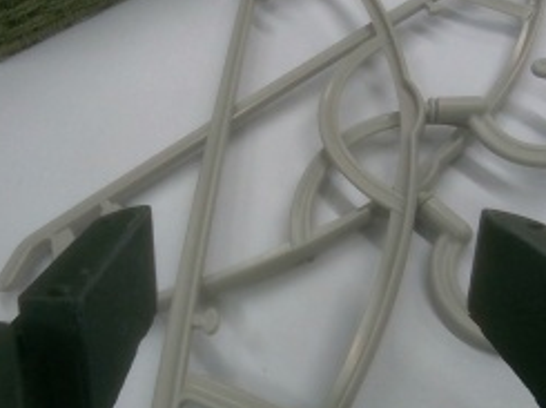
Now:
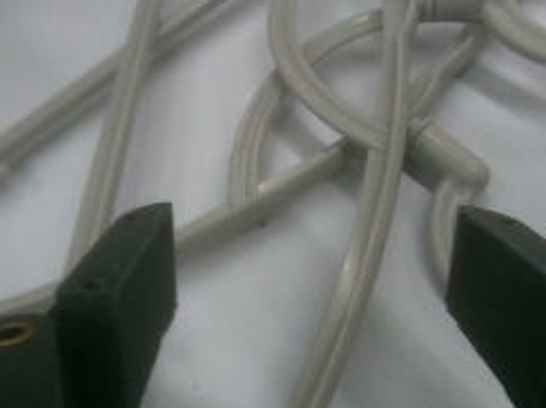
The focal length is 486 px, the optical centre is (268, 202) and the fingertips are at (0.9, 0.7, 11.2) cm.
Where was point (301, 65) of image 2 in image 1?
[342, 147]
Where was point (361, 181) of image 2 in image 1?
[385, 232]
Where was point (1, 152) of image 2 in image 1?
[115, 194]
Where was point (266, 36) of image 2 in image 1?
[316, 123]
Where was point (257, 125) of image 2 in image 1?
[309, 188]
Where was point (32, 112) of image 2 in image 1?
[139, 166]
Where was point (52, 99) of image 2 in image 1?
[155, 157]
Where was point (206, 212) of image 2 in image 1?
[268, 249]
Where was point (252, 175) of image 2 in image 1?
[306, 224]
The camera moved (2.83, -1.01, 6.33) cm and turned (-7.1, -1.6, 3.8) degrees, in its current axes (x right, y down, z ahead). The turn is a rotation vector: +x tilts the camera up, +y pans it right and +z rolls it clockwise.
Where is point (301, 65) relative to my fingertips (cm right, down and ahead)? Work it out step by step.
Match in image 1: (342, 147)
Lens distortion: small
Corrected for the turn = (342, 147) rotated by (7.1, 1.6, -3.8) degrees = (352, 79)
Parallax in x = 352 - 301 = 51 px
Pixels from centre = 352 - 268 = 84 px
Depth = (focal length · move right - pixels from centre · move ahead) / parallax = (486 · 2.83 - 84 · 6.33) / 51 = (1375.38 - 531.72) / 51 = 843.66 / 51 = 16.5 cm
Right of the camera = (x - centre x) · depth / focal length = (301 - 268) · 16.5 / 486 = 1.1 cm
Down from the camera = (y - centre y) · depth / focal length = (65 - 202) · 16.5 / 486 = -4.7 cm
From the fingertips = (right, down, depth) - fingertips = (1.1, -4.7, 16.5) - (0.9, 0.7, 11.2) = (0.2, -5.4, 5.3) cm
Between the fingers? no
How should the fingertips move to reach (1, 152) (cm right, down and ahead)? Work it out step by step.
Match in image 1: (115, 194)
Lens distortion: small
Corrected for the turn = (115, 194) rotated by (7.1, 1.6, -3.8) degrees = (126, 143)
Parallax in x = 126 - 1 = 125 px
Pixels from centre = 126 - 268 = -142 px
Depth = (focal length · move right - pixels from centre · move ahead) / parallax = (486 · 2.83 - (-142) · 6.33) / 125 = (1375.38 - (-898.86)) / 125 = 2274.24 / 125 = 18.2 cm
Right of the camera = (x - centre x) · depth / focal length = (1 - 268) · 18.2 / 486 = -10.0 cm
Down from the camera = (y - centre y) · depth / focal length = (152 - 202) · 18.2 / 486 = -1.9 cm
From the fingertips = (right, down, depth) - fingertips = (-10.0, -1.9, 18.2) - (0.9, 0.7, 11.2) = (-10.9, -2.6, 7.0) cm
Between the fingers? no
